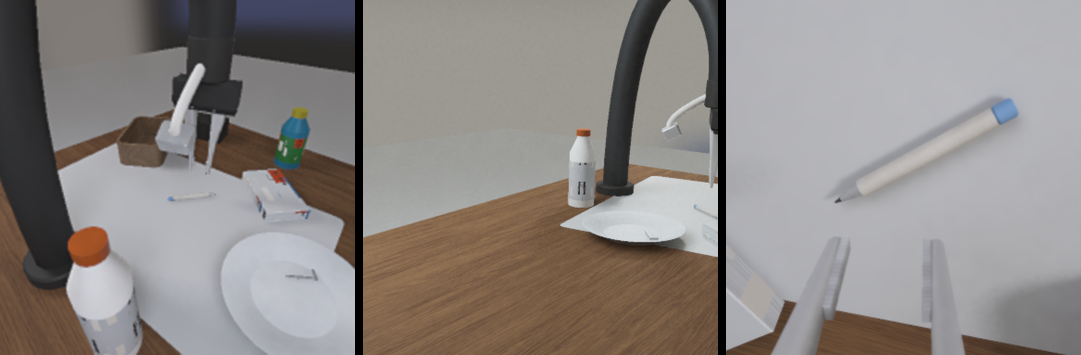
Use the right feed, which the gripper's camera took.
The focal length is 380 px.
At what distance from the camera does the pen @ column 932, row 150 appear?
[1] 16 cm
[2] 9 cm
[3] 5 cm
[1]
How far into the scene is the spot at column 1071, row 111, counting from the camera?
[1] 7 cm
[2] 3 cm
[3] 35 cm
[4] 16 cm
[4]
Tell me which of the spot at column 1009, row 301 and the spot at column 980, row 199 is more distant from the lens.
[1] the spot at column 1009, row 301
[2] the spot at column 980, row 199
[1]
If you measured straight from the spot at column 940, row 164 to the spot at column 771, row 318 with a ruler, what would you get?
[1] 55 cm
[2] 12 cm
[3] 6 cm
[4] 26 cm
[2]
